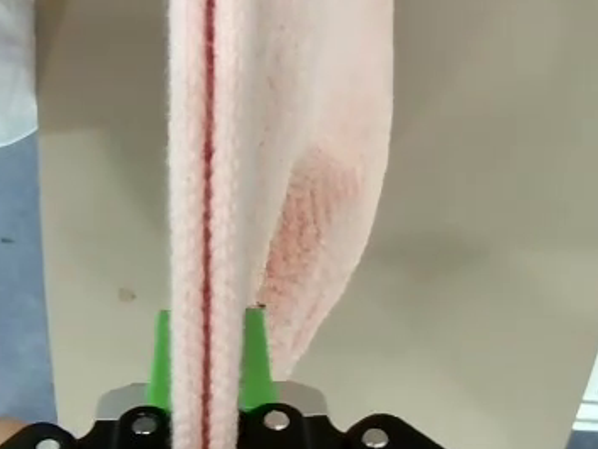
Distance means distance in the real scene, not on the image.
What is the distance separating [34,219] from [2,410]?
762mm

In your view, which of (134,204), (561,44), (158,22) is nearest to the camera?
(561,44)

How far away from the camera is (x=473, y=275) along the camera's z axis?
56.5 cm

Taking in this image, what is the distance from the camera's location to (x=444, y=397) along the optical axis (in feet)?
2.000

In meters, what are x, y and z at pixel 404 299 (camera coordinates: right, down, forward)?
(0.101, 0.072, 0.583)

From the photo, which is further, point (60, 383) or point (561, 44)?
point (60, 383)

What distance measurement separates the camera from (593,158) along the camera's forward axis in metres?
0.514

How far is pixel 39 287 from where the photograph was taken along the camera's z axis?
5.572ft

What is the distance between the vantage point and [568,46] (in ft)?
1.600

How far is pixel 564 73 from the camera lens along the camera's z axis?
495 mm

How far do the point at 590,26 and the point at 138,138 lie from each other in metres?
0.433

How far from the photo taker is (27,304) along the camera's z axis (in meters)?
1.725

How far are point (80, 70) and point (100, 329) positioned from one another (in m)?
0.283

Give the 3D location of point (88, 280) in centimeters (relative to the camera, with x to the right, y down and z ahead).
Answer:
(-22.3, 6.2, 63.1)

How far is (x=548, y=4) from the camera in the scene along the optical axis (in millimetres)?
479

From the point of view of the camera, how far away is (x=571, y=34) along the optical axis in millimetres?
484

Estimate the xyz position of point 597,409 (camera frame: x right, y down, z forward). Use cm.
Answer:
(40.7, 25.1, 74.2)

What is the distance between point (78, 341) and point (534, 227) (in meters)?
0.497

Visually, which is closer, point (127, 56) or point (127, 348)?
point (127, 56)

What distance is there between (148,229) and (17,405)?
1.609 metres

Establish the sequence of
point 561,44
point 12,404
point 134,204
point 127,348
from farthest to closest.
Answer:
point 12,404, point 127,348, point 134,204, point 561,44

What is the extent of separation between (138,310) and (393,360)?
0.887ft

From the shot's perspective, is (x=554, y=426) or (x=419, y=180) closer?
(x=419, y=180)
